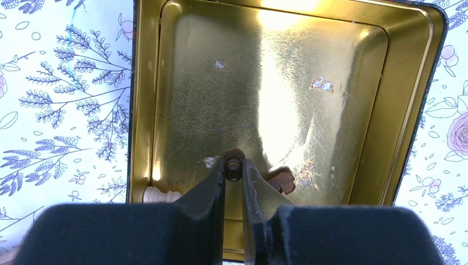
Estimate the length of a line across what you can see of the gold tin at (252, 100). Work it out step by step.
Physical size ≈ 16.7 cm
Endpoints: (133, 99), (420, 103)
Apparent size = sqrt((420 - 133)^2 + (103 - 99)^2) = 287 px
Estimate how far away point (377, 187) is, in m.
0.169
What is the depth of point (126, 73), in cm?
18.3
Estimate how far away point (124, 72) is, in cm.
18.3
